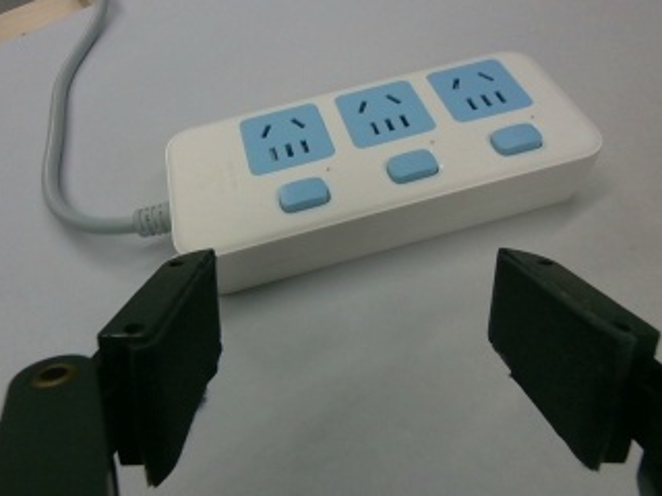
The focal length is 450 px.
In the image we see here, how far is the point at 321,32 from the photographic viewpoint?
27.8 cm

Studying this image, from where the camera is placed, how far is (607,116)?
0.220m

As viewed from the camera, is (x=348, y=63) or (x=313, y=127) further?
(x=348, y=63)

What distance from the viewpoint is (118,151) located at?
230 millimetres

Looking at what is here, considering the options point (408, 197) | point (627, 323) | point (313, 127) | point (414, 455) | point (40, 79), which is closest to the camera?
point (627, 323)

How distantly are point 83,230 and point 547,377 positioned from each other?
0.594 ft

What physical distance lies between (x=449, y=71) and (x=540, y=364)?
152 mm

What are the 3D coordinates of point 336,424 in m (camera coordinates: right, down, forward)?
(0.002, 0.059, 0.148)

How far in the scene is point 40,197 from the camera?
216 mm

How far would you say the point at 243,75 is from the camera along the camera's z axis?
0.851 feet

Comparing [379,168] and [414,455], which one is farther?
[379,168]

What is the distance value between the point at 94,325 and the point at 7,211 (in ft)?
0.289

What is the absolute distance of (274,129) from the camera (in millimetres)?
186

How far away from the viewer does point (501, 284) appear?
96 millimetres

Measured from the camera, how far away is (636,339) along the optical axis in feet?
0.218

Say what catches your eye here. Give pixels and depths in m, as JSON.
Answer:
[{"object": "strip", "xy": [379, 195], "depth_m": 0.163}]

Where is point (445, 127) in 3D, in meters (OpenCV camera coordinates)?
(0.046, -0.048, 0.179)

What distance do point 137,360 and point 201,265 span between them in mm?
29
